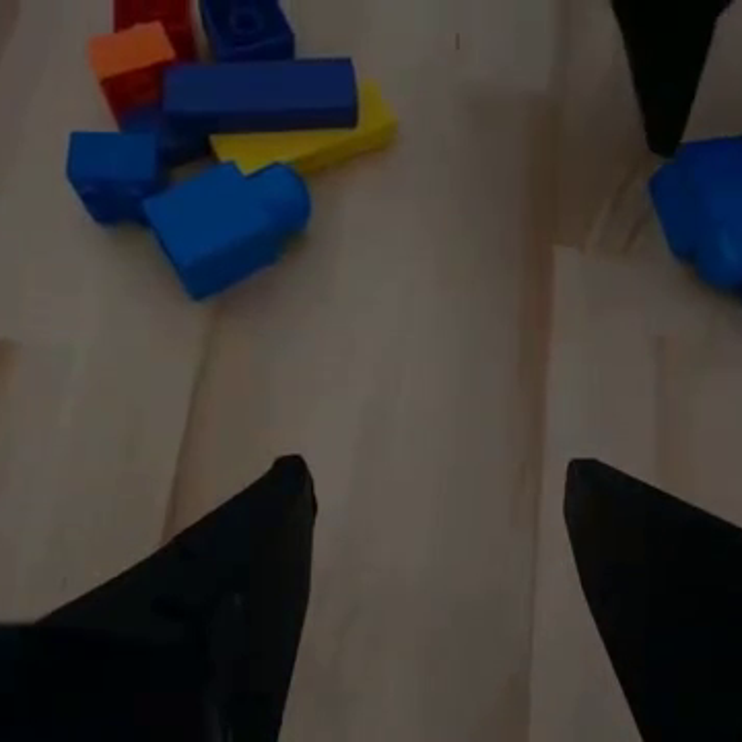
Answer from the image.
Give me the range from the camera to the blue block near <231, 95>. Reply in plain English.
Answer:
I'd estimate 27 cm.
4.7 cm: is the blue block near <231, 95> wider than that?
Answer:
no
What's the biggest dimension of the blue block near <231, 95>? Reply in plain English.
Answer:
About 8 cm.
